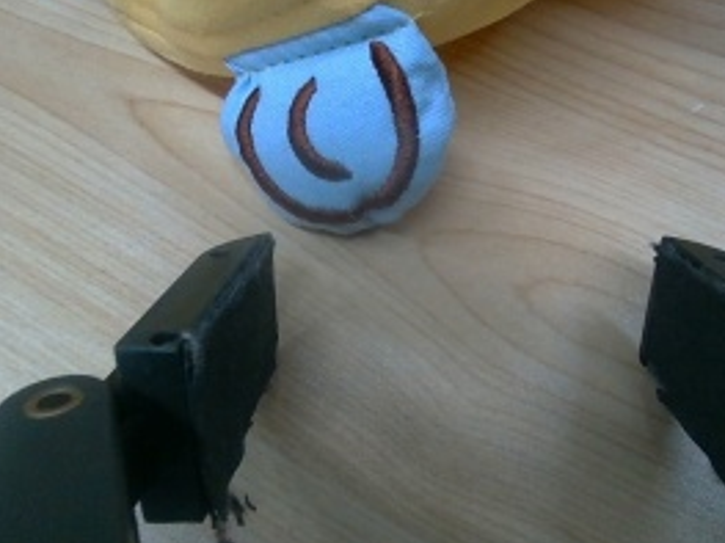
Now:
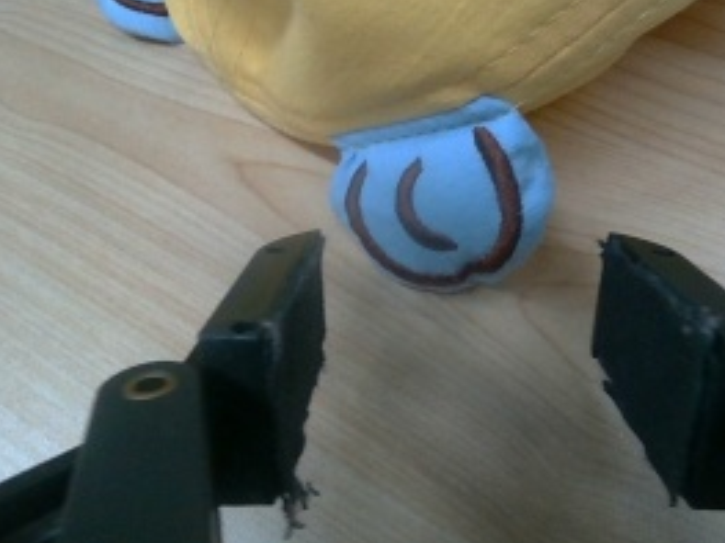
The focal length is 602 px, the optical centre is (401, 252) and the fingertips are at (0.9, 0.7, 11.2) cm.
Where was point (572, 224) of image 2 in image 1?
[481, 174]
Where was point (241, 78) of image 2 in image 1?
[135, 3]
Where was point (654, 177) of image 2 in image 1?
[564, 133]
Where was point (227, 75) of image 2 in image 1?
[121, 2]
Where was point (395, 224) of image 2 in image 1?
[286, 150]
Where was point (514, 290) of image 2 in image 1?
[414, 236]
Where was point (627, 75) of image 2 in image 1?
[538, 36]
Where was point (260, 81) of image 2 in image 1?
[154, 3]
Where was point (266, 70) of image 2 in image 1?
out of view
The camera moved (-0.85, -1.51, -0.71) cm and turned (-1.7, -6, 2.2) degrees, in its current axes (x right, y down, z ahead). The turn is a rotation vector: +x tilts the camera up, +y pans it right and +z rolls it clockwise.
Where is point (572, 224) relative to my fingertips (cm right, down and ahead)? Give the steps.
Match in image 1: (481, 174)
Lens distortion: small
With the camera's turn undone = (481, 174) rotated by (1.7, 6, -2.2) degrees = (543, 150)
Disparity in y = 150 - 224 = -74 px
Pixels from centre = 150 - 252 = -102 px
Depth = (focal length × move down - pixels from centre × move ahead) / disparity = (602 × (-1.51) - (-102) × (-0.71)) / (-74) = (-909.02 - 72.42) / (-74) = -981.44 / (-74) = 13.3 cm
Right of the camera = (x - centre x) × depth / focal length = (572 - 401) × 13.3 / 602 = 3.8 cm
Down from the camera = (y - centre y) × depth / focal length = (224 - 252) × 13.3 / 602 = -0.6 cm
Offset = (right, down, depth) - fingertips = (3.8, -0.6, 13.3) - (0.9, 0.7, 11.2) = (2.9, -1.3, 2.1) cm
Is that point where the fingertips would close? no
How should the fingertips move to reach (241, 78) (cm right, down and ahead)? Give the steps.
Match in image 1: (135, 3)
Lens distortion: small
With the camera's turn undone = (135, 3) rotated by (1.7, 6, -2.2) degrees = (195, 1)
Disparity in y = 1 - 78 = -77 px
Pixels from centre = 1 - 252 = -251 px
Depth = (focal length × move down - pixels from centre × move ahead) / disparity = (602 × (-1.51) - (-251) × (-0.71)) / (-77) = (-909.02 - 178.21) / (-77) = -1087.23 / (-77) = 14.1 cm
Right of the camera = (x - centre x) × depth / focal length = (241 - 401) × 14.1 / 602 = -3.7 cm
Down from the camera = (y - centre y) × depth / focal length = (78 - 252) × 14.1 / 602 = -4.1 cm
Offset = (right, down, depth) - fingertips = (-3.7, -4.1, 14.1) - (0.9, 0.7, 11.2) = (-4.6, -4.8, 2.9) cm
Is that point where the fingertips would close? no
